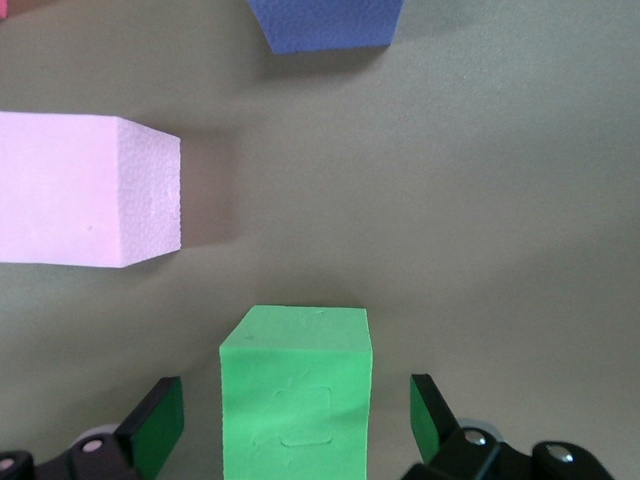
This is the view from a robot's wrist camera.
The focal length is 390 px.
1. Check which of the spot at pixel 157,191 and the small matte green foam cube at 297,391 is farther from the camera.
The spot at pixel 157,191
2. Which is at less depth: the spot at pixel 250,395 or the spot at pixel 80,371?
The spot at pixel 250,395
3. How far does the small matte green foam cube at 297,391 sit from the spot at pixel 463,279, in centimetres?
Approx. 10.7 cm
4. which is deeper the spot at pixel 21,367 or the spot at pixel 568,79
The spot at pixel 21,367
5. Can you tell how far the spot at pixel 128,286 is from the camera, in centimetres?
Approx. 21.5 cm
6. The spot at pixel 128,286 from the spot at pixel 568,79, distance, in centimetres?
Approx. 25.4 cm
